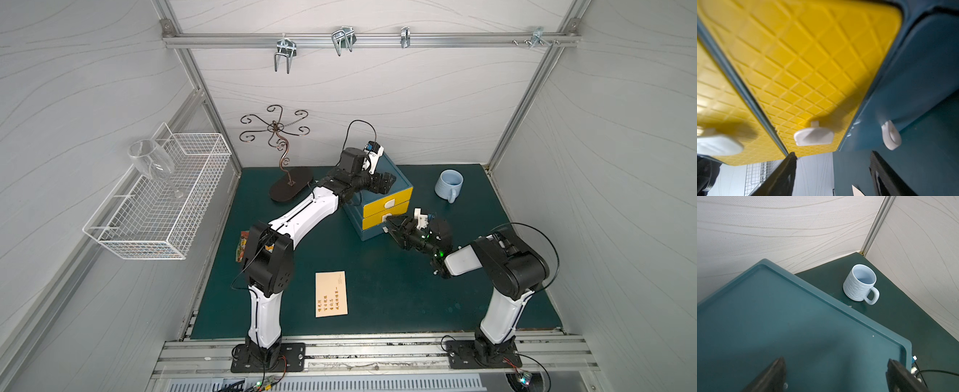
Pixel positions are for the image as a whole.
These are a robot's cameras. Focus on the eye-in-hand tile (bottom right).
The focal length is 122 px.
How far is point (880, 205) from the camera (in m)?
0.493
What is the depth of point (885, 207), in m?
0.483
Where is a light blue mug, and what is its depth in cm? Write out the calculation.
Location: (861, 285)
Edge pixels: (847, 276), (879, 294)
Apparent size = √((879 - 847)² + (294 - 276)²) = 37 px
Physical size ≈ 11.6 cm
Depth = focal length × physical size / apparent size = 122 × 11.6 / 37 = 38.2 cm
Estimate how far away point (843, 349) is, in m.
0.114
